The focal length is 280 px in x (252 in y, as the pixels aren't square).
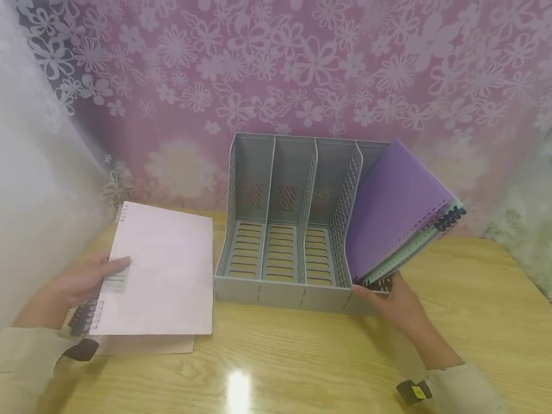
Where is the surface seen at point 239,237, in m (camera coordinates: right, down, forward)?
(-0.090, 0.084, 0.673)

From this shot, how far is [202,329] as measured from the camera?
1.469ft

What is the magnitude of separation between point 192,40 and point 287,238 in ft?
1.61

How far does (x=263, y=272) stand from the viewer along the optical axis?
0.59 m

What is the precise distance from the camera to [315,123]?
0.57 metres

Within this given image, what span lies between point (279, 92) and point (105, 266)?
0.46 meters

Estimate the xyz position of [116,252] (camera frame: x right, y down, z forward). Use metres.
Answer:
(-0.273, 0.086, 0.456)

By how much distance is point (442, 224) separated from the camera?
1.328 feet

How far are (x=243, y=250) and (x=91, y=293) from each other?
0.32 metres

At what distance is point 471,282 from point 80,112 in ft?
2.96

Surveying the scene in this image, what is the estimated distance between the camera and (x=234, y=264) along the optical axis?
60.0 centimetres

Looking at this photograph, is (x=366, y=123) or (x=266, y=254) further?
(x=266, y=254)

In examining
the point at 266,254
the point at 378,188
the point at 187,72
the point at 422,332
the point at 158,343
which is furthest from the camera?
the point at 266,254

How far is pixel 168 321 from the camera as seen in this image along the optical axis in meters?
0.43

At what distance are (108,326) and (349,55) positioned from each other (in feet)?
2.01

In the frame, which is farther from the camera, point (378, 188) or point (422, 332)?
point (378, 188)

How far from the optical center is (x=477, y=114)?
1.809ft

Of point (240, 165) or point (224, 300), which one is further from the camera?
point (240, 165)

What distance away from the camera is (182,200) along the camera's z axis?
74.5 centimetres

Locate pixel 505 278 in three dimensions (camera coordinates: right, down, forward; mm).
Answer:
(503, 174, 646)

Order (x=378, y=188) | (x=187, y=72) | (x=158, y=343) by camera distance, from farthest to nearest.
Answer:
(x=378, y=188) → (x=187, y=72) → (x=158, y=343)

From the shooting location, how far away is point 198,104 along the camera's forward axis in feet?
1.78

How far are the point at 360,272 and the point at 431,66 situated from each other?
0.42 m
